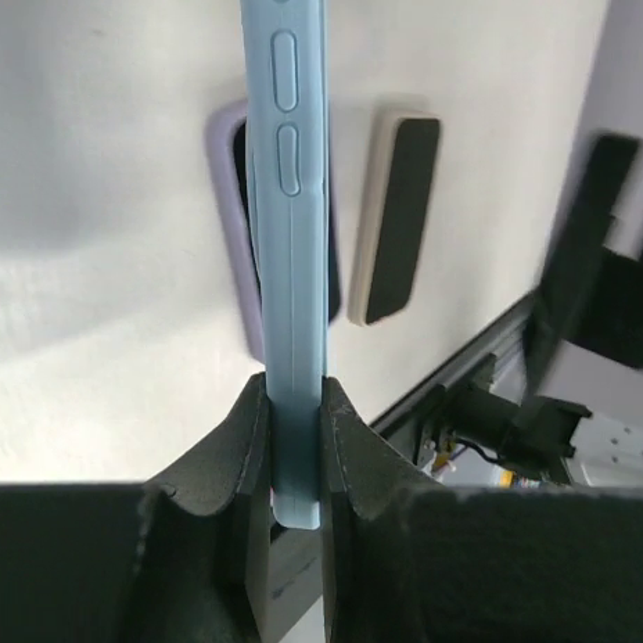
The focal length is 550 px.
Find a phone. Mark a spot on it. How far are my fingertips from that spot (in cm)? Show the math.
Where the fingertips would meet: pixel (290, 393), depth ≈ 14.9 cm
Phone: pixel (406, 136), depth ≈ 35.6 cm
Forward = object depth − fingertip depth = 35.6 − 14.9 = 20.7 cm
Right of the fingertips ≈ 7.4 cm
Down from the fingertips ≈ -14.5 cm
Total distance = √(forward² + right² + down²) = √(20.7² + 7.4² + (-14.5)²) = 26.3 cm
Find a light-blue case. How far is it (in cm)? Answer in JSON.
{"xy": [283, 14], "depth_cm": 8.7}
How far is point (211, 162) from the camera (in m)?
0.253
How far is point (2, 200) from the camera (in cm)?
18.8
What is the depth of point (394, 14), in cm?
32.2
